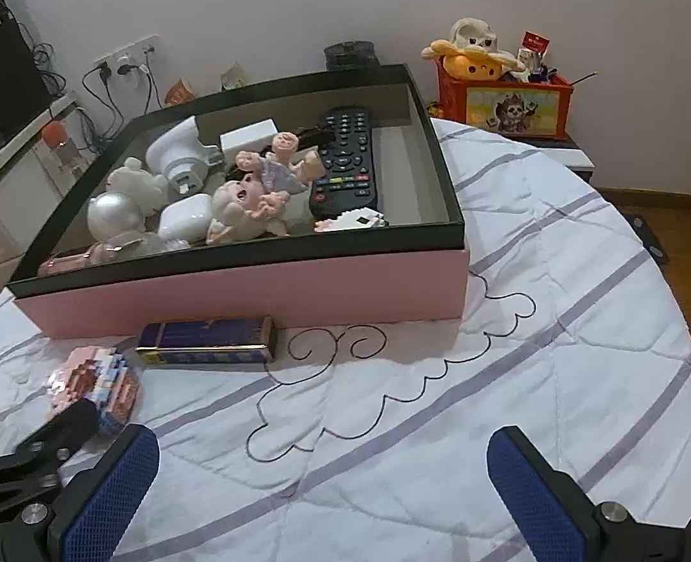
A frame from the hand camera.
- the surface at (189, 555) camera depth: 128 millimeters.
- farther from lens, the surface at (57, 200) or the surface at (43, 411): The surface at (57, 200).
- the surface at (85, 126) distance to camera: 1057 millimeters.
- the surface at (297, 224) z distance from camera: 259 millimeters.
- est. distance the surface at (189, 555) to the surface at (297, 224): 205 millimeters.
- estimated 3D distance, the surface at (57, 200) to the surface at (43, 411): 1071 millimeters.
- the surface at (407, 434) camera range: 158 millimeters.
